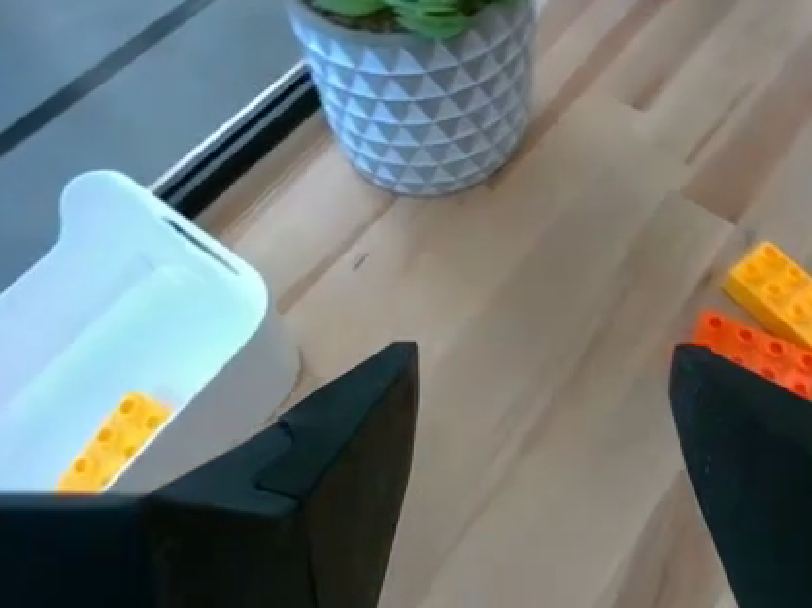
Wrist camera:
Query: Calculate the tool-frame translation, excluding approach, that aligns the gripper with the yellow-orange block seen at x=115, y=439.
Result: left 196 millimetres, down 127 millimetres
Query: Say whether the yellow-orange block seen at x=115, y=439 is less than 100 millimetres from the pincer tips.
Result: no
